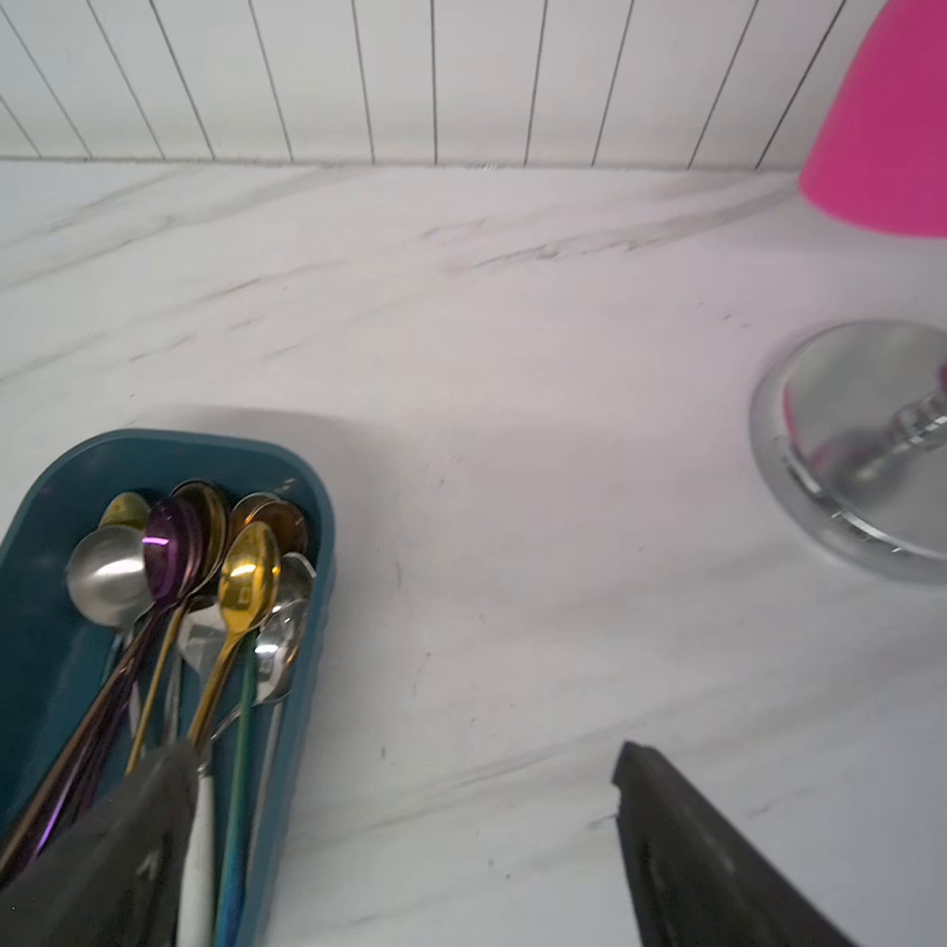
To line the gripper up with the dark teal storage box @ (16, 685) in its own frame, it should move 20 centimeters to the left and 12 centimeters down.
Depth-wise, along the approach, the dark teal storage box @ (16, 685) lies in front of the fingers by 13 centimeters.
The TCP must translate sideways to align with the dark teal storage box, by 20 centimeters to the left.
